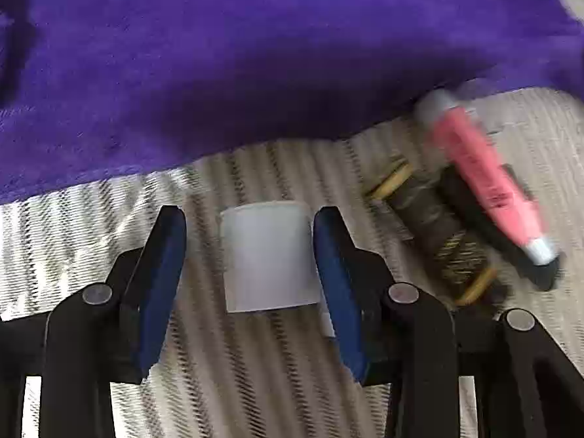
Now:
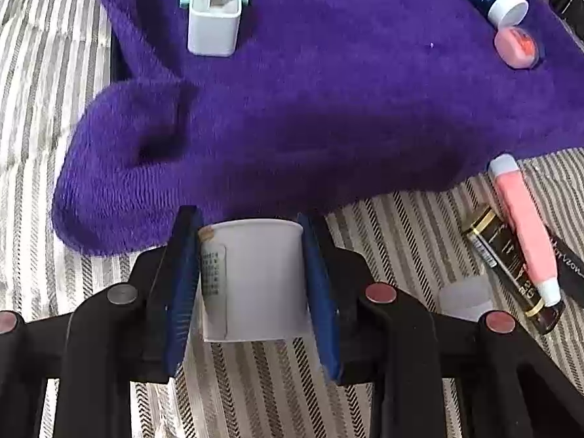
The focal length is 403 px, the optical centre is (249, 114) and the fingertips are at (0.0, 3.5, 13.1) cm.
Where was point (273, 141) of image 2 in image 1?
[119, 84]
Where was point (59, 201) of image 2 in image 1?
out of view
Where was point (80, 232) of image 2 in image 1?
out of view
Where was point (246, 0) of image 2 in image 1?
out of view
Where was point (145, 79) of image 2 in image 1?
out of view
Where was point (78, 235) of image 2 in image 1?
out of view
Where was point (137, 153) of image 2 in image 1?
out of view
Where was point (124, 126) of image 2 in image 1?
out of view
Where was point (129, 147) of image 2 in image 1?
out of view
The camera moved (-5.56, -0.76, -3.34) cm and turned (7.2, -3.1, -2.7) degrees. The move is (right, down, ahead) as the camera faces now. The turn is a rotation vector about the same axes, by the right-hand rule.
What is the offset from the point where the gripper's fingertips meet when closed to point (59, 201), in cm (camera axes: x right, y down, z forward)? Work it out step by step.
Match in image 1: out of view, so can't triangulate
Estimated depth ≈ 14.4 cm
Right of the camera ≈ -7.5 cm
Down from the camera ≈ 3.4 cm
From the fingertips = (right, down, depth) - fingertips = (-7.5, 3.4, 14.4) - (0.0, 3.5, 13.1) = (-7.5, -0.1, 1.3) cm
Between the fingers? no
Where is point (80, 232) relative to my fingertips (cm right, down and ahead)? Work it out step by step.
Match in image 1: out of view, so can't triangulate
Estimated depth ≈ 14.2 cm
Right of the camera ≈ -6.5 cm
Down from the camera ≈ 4.6 cm
From the fingertips = (right, down, depth) - fingertips = (-6.5, 4.6, 14.2) - (0.0, 3.5, 13.1) = (-6.5, 1.1, 1.1) cm
Between the fingers? no
